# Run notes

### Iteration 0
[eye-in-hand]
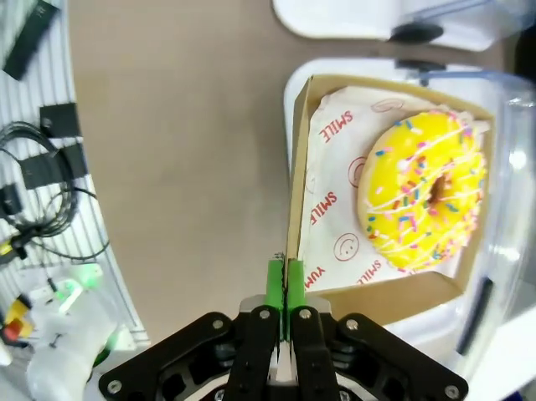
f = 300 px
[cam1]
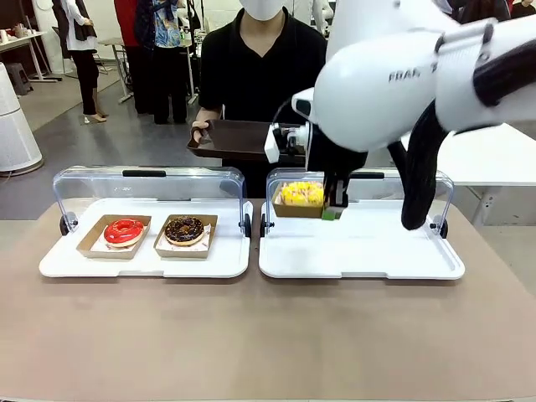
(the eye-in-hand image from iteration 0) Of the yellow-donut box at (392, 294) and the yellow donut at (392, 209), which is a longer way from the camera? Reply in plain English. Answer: The yellow-donut box lies farther out.

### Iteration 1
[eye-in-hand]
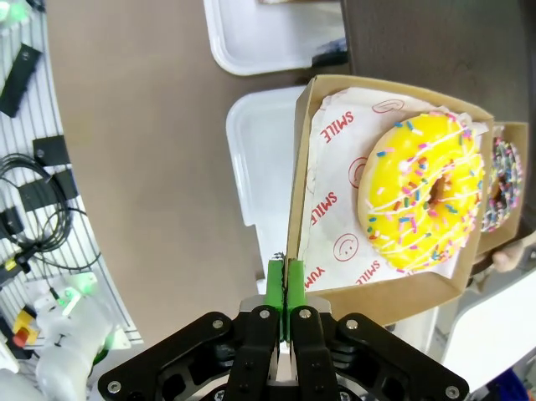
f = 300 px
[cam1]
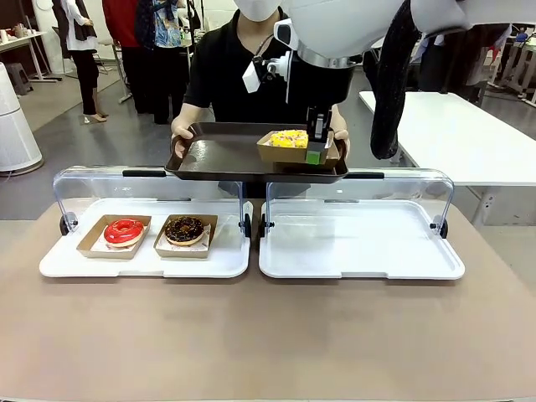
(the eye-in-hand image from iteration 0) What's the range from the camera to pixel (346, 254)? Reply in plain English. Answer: I'd estimate 0.175m.
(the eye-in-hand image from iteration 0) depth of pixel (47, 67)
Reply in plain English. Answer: Pixel (47, 67) sits about 0.394m away.
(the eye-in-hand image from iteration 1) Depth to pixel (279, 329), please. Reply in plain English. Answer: Estimated at 0.102m.
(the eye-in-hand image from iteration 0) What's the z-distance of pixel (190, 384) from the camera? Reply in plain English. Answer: It's 0.092m away.
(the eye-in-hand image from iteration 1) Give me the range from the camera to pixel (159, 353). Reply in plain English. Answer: It's roughly 0.087m from the lens.
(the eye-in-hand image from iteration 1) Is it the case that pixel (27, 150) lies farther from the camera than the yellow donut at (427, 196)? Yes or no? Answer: Yes
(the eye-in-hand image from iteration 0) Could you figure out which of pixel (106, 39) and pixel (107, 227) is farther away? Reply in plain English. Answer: Pixel (107, 227).
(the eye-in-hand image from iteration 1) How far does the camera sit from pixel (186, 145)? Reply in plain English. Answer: Estimated at 0.410m.
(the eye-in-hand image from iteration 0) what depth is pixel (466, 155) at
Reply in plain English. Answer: I'd say 0.143m.
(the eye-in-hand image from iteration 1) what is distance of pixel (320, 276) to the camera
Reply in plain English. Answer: I'd say 0.176m.
